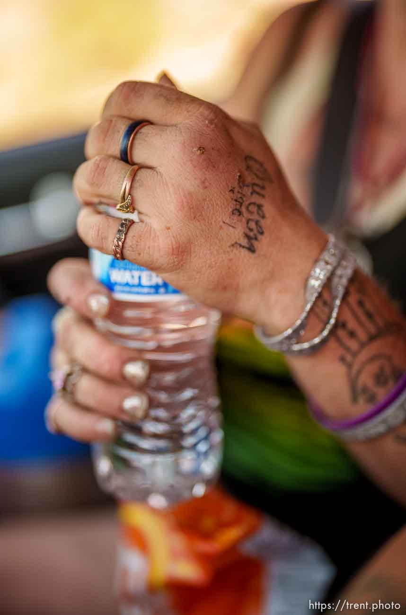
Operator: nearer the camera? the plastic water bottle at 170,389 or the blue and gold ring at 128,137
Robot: The blue and gold ring.
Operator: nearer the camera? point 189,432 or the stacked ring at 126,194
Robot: The stacked ring at 126,194.
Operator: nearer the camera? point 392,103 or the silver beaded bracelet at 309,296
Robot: The silver beaded bracelet at 309,296.
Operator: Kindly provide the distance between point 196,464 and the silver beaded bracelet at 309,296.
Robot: 171 mm.
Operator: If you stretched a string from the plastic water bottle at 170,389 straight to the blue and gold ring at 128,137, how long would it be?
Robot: 197 mm.
